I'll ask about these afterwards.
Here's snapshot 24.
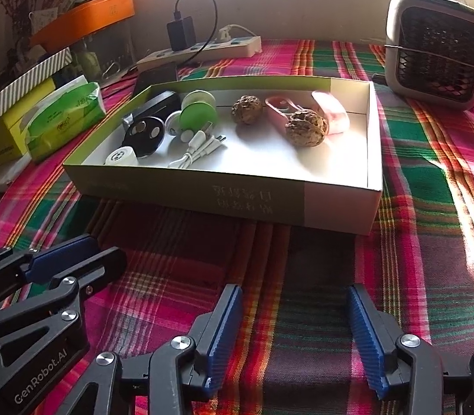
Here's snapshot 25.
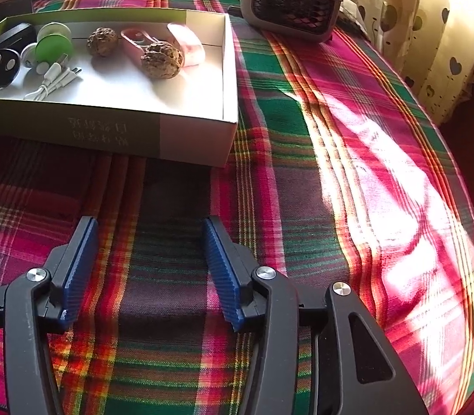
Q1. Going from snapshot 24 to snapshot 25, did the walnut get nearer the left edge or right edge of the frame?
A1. Left edge.

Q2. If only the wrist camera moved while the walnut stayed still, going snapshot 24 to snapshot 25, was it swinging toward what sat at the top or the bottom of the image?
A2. The bottom.

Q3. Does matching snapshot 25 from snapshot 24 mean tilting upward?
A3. No.

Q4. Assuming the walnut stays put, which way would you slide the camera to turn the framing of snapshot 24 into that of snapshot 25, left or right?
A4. Right.

